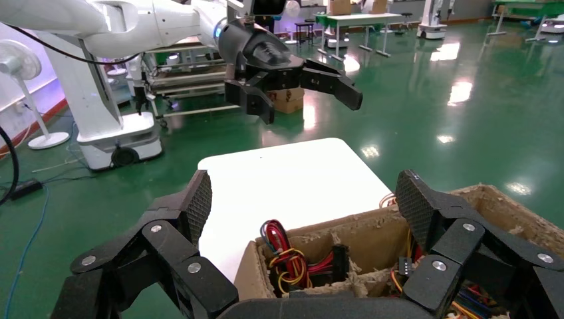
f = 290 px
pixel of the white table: (x=286, y=175)
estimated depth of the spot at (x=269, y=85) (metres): 0.36
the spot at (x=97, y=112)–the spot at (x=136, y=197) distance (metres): 0.68
